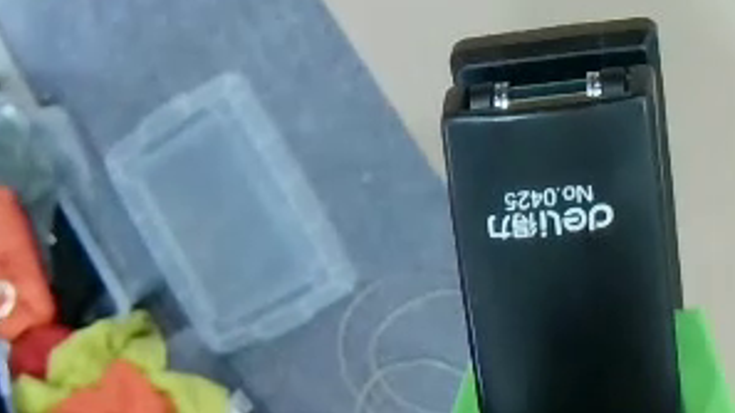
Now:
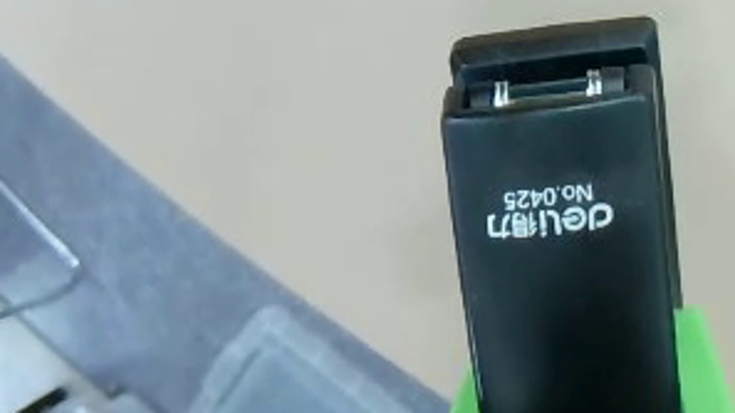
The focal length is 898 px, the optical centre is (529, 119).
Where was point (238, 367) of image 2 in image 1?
[180, 121]
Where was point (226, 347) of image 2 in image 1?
[175, 98]
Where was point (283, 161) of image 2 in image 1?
out of view
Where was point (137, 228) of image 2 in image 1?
out of view
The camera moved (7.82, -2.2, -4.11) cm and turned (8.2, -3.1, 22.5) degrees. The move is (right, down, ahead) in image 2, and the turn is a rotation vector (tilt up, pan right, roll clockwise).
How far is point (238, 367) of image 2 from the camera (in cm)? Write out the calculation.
Same point in image 1: (180, 121)
Lens distortion: too large to triangulate
Estimated depth ≈ 138.2 cm
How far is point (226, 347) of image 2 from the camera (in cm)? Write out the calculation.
Same point in image 1: (175, 98)
Lens distortion: too large to triangulate
Estimated depth ≈ 139.5 cm
